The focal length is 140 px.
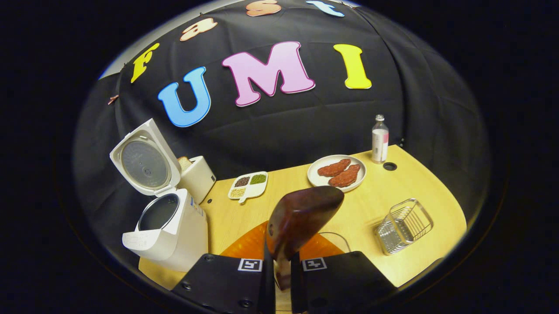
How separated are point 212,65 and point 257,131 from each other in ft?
1.425

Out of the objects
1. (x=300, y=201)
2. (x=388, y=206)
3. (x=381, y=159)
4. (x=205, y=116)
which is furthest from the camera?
(x=205, y=116)

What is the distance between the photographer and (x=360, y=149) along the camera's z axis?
26.38 inches

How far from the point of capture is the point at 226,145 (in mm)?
632

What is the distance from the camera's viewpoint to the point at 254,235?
4.06 inches

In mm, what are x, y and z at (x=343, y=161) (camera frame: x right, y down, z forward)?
(245, 1, 499)

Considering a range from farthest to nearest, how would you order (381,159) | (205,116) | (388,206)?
(205,116)
(381,159)
(388,206)

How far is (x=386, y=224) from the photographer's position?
7.42 inches

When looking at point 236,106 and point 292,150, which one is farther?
point 292,150

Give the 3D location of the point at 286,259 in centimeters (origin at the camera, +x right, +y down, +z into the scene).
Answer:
(0.5, 7.7, 7.3)

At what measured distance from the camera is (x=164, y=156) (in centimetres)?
28.9

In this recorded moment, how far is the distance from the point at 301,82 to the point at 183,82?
565mm

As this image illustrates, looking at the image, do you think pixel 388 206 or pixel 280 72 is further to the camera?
pixel 280 72

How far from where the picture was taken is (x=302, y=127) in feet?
1.993

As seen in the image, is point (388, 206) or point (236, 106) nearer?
point (388, 206)

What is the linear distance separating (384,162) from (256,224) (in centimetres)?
51.7

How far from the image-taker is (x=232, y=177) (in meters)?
0.726

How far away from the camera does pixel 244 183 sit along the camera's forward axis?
0.551 m

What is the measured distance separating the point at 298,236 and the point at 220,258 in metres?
0.052

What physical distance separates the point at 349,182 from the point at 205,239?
451 mm

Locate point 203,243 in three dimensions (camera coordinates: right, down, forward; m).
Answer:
(-0.184, 0.228, 0.245)

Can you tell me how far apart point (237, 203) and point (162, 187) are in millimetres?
279

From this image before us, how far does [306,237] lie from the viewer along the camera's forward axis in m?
0.066
